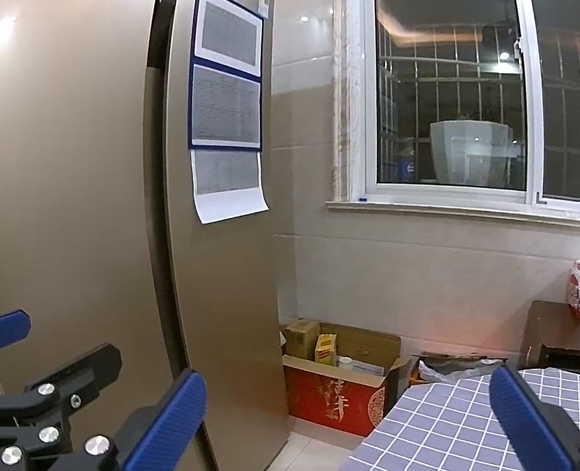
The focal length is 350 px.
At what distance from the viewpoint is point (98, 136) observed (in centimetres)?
56.4

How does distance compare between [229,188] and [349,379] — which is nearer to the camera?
[229,188]

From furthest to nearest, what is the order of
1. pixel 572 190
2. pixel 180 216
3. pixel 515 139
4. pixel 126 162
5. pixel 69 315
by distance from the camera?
pixel 515 139, pixel 572 190, pixel 180 216, pixel 126 162, pixel 69 315

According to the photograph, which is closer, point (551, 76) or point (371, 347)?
point (551, 76)

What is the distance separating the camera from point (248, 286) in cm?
100.6

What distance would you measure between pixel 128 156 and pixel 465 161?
1.19 meters

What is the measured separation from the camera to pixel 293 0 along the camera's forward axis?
1.36m

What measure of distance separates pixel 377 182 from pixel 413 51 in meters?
0.60

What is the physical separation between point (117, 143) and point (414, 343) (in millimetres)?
1234

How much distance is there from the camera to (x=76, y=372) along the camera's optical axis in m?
0.11

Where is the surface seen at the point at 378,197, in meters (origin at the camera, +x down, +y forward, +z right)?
(-0.157, 1.370, 0.351)

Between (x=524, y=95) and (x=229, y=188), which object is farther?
(x=524, y=95)

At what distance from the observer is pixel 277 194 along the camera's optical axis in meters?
1.54

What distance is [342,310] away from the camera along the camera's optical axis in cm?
144.6

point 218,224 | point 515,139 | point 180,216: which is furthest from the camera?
point 515,139

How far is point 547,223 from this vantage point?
0.96m

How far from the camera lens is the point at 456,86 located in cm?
120.3

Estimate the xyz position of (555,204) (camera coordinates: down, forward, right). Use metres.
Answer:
(-0.141, 1.002, 0.948)

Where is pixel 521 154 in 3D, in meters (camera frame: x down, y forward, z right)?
(-0.337, 1.107, 0.866)

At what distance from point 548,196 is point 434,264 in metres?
0.52

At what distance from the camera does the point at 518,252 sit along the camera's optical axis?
3.371ft

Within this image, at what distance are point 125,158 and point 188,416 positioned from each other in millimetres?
637

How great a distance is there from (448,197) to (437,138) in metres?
0.25
